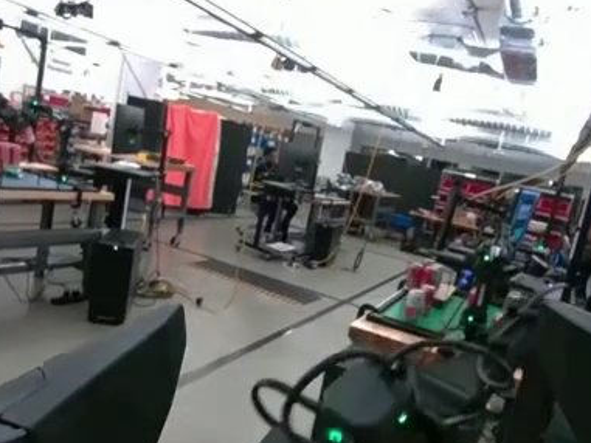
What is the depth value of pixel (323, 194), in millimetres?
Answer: 5756
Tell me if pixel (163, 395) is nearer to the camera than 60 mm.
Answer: No.
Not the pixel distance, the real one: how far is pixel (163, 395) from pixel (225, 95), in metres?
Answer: 5.995
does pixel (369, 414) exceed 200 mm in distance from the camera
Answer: Yes.
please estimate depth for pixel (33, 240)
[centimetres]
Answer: 340.2
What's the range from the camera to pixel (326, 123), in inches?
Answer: 229.6
